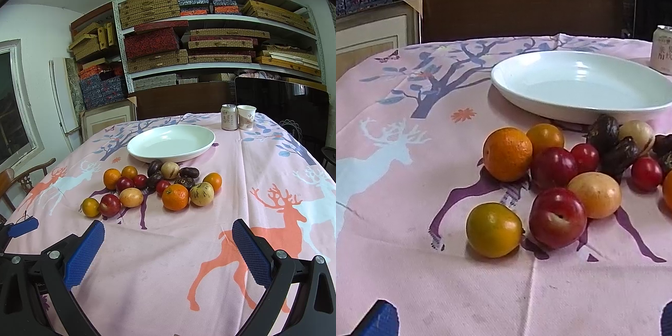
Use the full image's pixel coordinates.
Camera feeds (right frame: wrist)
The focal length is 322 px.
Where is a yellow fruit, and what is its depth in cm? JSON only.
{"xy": [595, 194], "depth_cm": 23.7}
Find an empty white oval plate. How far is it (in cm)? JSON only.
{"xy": [585, 87], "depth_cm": 43.9}
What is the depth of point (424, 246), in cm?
22.8
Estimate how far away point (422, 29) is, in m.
1.119
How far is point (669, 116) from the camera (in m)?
0.393
